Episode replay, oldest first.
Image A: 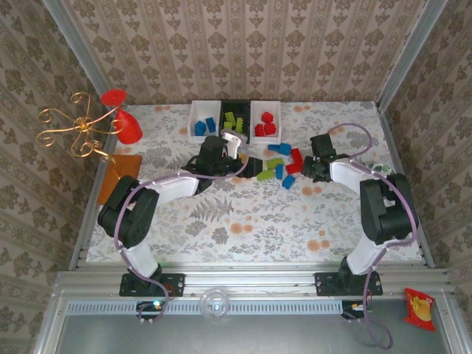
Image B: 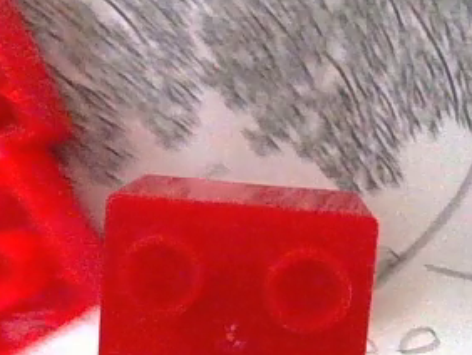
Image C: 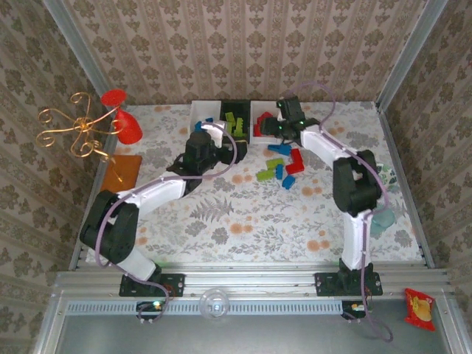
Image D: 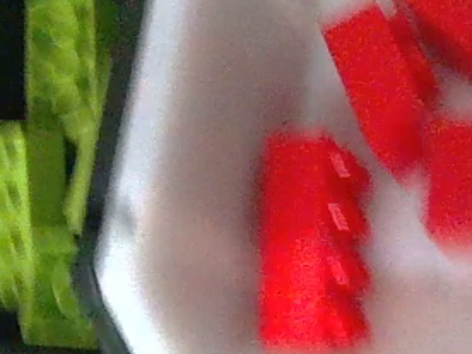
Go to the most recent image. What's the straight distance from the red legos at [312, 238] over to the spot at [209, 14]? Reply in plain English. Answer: About 6.8cm.
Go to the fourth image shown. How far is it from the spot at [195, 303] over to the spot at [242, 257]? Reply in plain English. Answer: Roughly 2.6cm.
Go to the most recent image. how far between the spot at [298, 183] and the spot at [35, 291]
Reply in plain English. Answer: That's roughly 10.0cm.
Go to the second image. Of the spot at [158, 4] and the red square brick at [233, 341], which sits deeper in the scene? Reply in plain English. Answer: The spot at [158, 4] is farther.
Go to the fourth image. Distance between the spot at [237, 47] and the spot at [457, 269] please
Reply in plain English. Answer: approx 9.4cm
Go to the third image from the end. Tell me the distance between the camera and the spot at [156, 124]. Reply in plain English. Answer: About 12.7cm from the camera.
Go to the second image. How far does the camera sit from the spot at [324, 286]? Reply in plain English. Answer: It's about 7.5cm away.
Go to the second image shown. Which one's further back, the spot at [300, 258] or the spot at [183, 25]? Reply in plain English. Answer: The spot at [183, 25] is deeper.
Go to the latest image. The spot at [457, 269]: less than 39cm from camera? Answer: Yep.
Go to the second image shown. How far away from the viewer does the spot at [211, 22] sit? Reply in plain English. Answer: Depth: 12.5cm.
